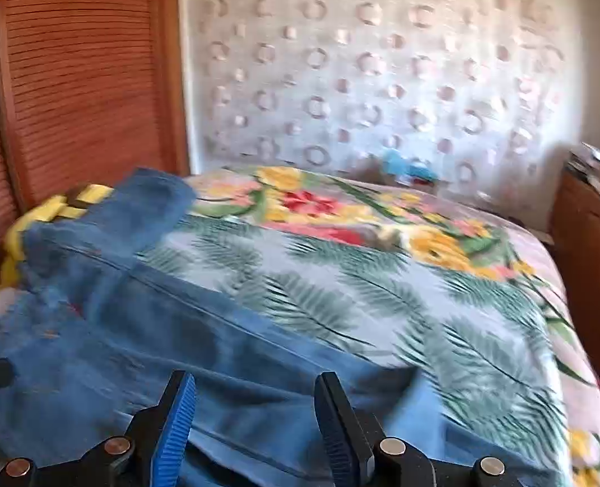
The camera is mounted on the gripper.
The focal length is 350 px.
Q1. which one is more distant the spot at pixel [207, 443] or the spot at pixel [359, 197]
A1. the spot at pixel [359, 197]

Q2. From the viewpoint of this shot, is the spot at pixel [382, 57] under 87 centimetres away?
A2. no

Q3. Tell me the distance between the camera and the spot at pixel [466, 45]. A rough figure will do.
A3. 157 centimetres

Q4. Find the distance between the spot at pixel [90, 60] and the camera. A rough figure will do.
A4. 86 centimetres

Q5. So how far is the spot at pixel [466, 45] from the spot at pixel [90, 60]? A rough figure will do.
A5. 184 centimetres

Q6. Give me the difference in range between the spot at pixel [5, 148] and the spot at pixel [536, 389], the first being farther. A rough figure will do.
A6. 40 centimetres

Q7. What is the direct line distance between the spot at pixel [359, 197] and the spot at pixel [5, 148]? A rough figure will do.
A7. 122 centimetres

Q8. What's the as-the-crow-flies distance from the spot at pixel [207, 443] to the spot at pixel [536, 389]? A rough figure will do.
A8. 30 centimetres

